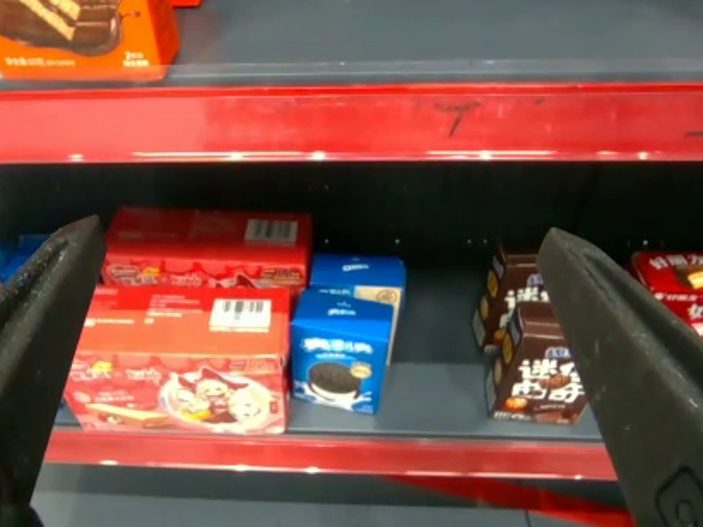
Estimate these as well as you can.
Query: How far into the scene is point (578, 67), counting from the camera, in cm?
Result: 32.9
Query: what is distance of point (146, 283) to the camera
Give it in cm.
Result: 67.8
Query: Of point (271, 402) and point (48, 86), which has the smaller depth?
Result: point (48, 86)
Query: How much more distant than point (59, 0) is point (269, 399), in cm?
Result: 38.7
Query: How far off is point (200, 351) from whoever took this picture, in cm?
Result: 61.5
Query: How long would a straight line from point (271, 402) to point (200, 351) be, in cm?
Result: 11.1
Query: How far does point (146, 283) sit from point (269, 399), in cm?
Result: 21.2
